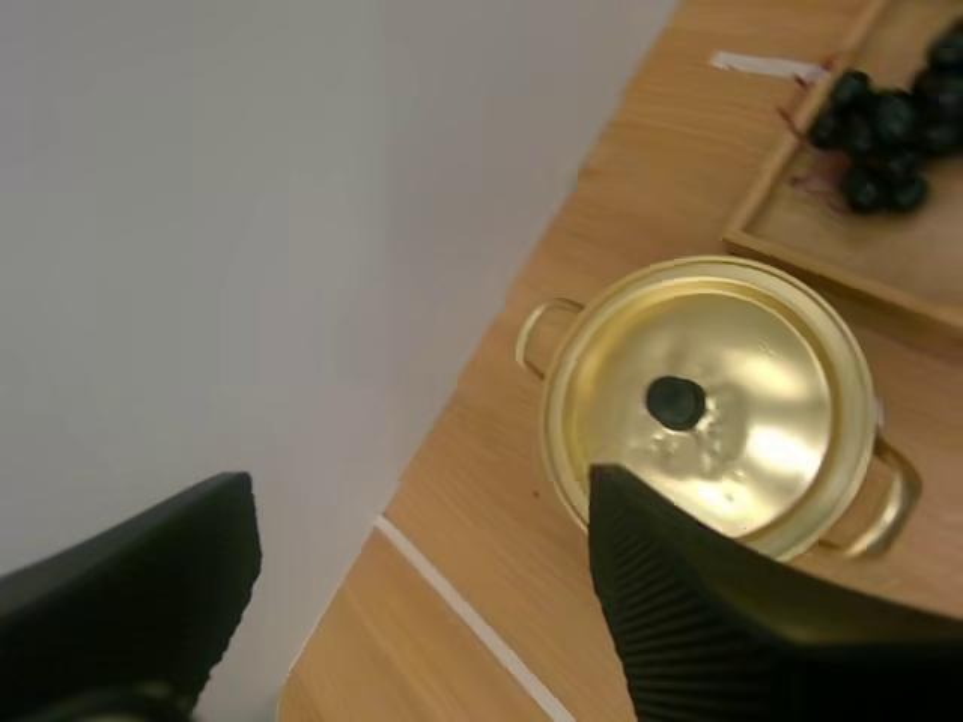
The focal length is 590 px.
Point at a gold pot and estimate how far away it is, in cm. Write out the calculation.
Position in the image: (710, 376)
Endpoints: (546, 466), (871, 382)
Size in the image = √((871 - 546)² + (466 - 382)²) = 336 px
Real size ≈ 16.9 cm
Distance = focal length × real size / size in the image = 590 × 16.9 / 336 = 29.7 cm
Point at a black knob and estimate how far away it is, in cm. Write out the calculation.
Position in the image: (673, 399)
Endpoints: (675, 376), (675, 429)
Size in the image = 429 - 376 = 53 px
Real size ≈ 2.6 cm
Distance = focal length × real size / size in the image = 590 × 2.6 / 53 = 28.9 cm
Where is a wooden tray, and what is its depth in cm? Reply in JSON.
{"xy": [900, 262], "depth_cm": 32.3}
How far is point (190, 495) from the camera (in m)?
0.099
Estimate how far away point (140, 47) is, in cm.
24.7
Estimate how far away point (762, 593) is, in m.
0.065
